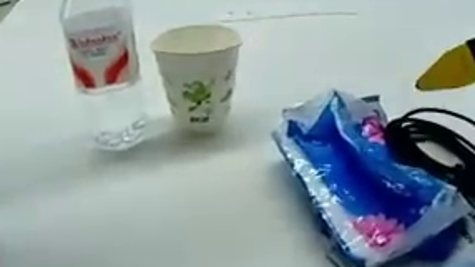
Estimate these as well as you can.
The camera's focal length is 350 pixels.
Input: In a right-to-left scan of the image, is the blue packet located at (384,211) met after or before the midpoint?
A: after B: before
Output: B
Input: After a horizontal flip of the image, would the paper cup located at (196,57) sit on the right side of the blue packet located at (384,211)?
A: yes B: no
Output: A
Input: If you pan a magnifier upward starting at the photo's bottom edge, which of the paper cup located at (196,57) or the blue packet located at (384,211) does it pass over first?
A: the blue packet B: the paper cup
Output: A
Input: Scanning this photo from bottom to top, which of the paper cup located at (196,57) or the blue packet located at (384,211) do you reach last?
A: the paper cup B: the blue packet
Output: A
